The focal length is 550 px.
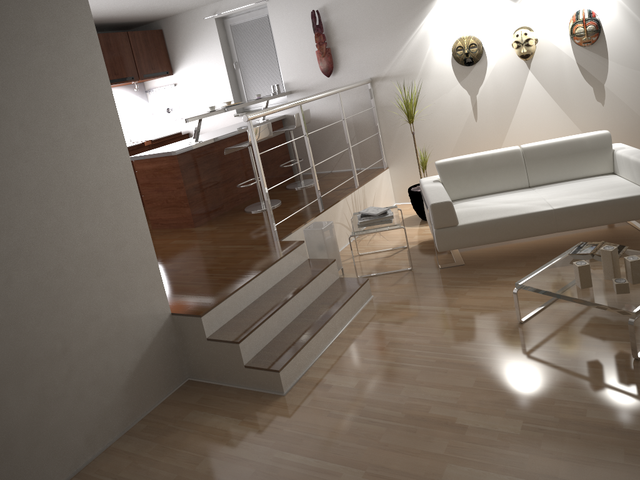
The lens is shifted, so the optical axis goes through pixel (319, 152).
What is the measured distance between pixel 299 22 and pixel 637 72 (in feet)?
11.7

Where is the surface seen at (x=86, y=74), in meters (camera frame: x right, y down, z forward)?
(-1.30, -0.43, 3.06)

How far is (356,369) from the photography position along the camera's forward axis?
3184 millimetres

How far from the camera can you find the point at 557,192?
171 inches

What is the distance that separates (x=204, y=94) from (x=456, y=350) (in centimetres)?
527

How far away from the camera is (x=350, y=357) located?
332 cm

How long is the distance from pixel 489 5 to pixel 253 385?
410 centimetres

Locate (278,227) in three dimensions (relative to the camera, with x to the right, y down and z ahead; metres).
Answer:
(-0.36, 0.66, 4.79)

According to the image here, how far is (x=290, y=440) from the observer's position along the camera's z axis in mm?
2694

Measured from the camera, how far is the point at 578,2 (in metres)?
4.99

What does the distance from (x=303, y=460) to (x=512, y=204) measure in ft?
8.42

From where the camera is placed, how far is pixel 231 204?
5.89m

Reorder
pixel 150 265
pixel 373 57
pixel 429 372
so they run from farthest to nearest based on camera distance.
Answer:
pixel 373 57 → pixel 150 265 → pixel 429 372

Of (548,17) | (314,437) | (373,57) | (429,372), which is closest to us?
(314,437)

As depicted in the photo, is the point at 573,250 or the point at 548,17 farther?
the point at 548,17

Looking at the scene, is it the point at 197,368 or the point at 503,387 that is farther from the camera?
the point at 197,368

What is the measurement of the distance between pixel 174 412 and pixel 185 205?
2.50 meters

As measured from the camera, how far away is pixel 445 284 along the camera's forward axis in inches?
159

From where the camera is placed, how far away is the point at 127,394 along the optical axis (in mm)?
3085

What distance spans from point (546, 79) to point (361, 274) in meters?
2.62

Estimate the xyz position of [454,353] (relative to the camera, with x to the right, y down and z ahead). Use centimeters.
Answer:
(77, 115, 314)

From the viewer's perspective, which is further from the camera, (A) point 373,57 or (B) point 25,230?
(A) point 373,57

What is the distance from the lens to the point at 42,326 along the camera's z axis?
2709 mm
